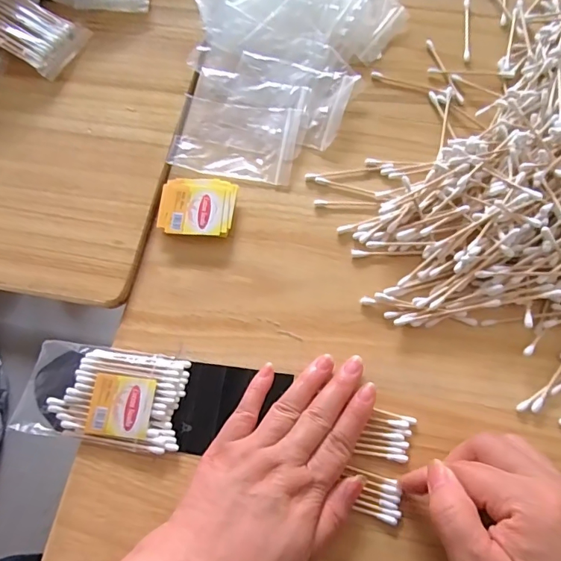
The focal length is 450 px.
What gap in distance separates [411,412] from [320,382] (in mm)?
64

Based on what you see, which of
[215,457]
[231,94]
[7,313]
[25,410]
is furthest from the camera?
[7,313]

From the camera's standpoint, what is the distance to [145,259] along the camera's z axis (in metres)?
0.348

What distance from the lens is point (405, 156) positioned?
14.80 inches

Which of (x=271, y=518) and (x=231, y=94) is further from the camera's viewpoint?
(x=231, y=94)

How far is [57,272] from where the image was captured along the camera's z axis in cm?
34.6

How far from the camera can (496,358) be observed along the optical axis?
31.6cm

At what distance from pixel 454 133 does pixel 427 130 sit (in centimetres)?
2.2

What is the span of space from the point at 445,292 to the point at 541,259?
69mm

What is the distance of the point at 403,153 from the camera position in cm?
37.7

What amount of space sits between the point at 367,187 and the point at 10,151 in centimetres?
30.1

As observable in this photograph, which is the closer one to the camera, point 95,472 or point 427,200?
point 95,472

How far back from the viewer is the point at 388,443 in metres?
0.295

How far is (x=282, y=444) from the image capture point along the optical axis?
276 mm

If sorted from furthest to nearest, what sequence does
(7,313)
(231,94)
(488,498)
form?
(7,313)
(231,94)
(488,498)

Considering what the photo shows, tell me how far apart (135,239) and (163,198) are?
0.128 ft

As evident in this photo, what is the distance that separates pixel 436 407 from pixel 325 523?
0.104 metres

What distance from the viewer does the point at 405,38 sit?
407 mm

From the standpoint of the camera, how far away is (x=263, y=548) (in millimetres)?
239

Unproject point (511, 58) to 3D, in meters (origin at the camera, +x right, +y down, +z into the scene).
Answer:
(0.200, -0.193, 0.394)

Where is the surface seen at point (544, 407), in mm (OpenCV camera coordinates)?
(176, 85, 302)

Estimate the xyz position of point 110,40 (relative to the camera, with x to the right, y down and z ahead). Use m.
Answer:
(-0.158, -0.223, 0.423)
